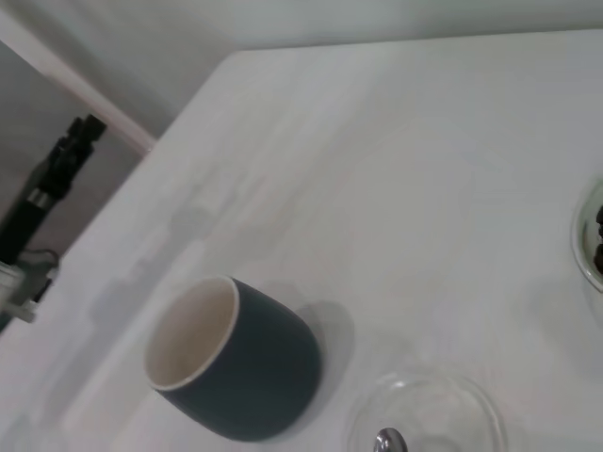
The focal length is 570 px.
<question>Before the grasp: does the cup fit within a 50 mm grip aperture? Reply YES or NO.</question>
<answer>NO</answer>
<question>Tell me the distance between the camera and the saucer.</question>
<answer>It's roughly 306 mm from the lens.</answer>
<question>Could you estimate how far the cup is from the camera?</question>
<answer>Roughly 315 mm.</answer>
